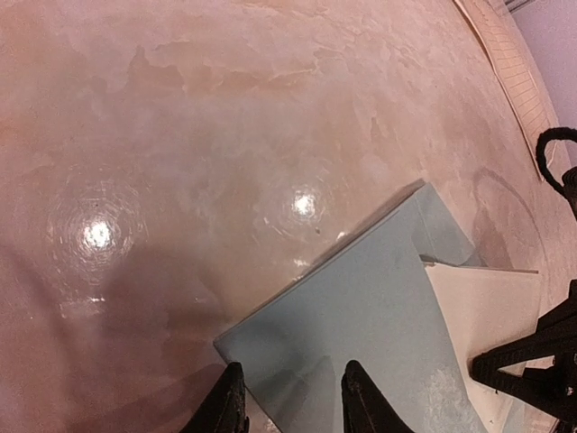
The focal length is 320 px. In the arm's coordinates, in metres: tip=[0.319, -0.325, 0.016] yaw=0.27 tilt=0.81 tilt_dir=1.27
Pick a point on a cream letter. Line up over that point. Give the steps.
Cream letter: pixel (482, 311)
Spot straight below the gripper: (277, 367)
Offset right in the picture: about 0.118 m
Offset up in the picture: about 0.007 m
Picture right, in the arm's axes = (cos(yaw), sin(yaw)) = (cos(0.27), sin(0.27)) = (0.964, 0.267)
Picture up, in the arm's axes = (-sin(yaw), cos(yaw)) = (-0.267, 0.964)
Move = offset right * picture right + offset up * picture up = 0.118 * (0.964, 0.267) + 0.007 * (-0.267, 0.964) = (0.112, 0.038) m
Target = tip + move = (0.319, -0.325) + (0.112, 0.038) = (0.431, -0.287) m
Distance to move = sqrt(0.112^2 + 0.038^2) = 0.118 m
Lined up already (within 0.02 m)? 0.118 >= 0.02, so no
